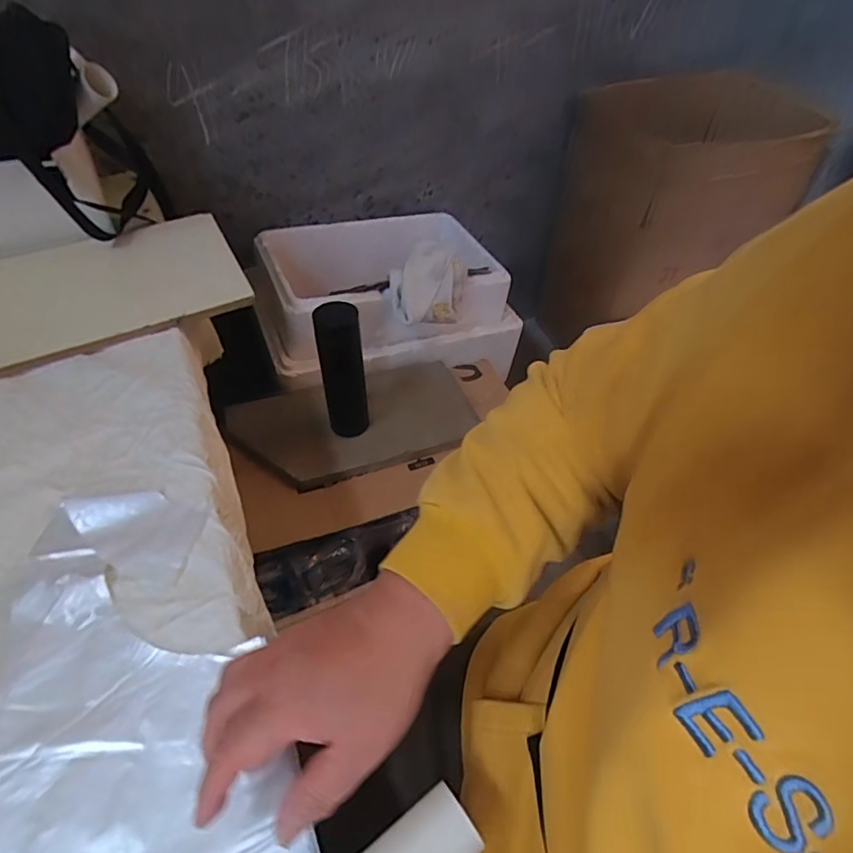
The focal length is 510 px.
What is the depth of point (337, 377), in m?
0.737
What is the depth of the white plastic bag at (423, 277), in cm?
91.3
